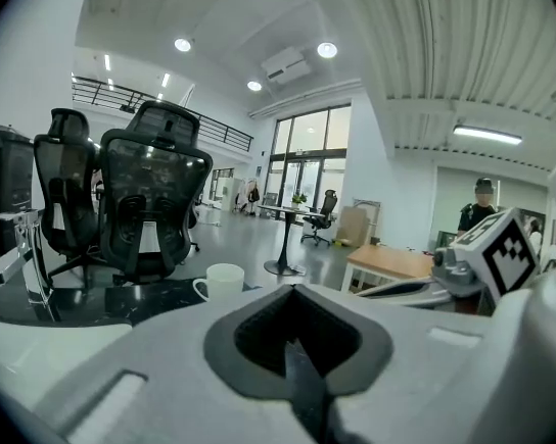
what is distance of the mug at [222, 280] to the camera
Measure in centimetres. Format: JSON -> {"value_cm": 29.6}
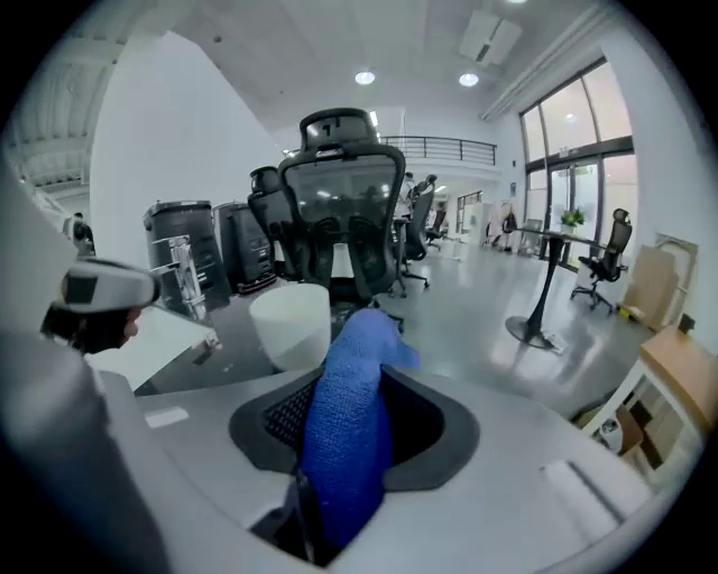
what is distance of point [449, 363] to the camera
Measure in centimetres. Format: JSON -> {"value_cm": 83.6}
